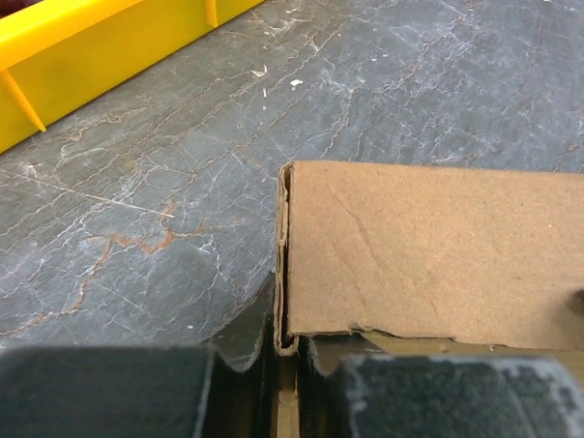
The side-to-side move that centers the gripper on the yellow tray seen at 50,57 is 0.111 m left.
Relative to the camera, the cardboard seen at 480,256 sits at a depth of 0.097 m.
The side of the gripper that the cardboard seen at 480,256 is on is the right.
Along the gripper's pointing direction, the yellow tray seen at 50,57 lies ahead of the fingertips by 0.094 m.
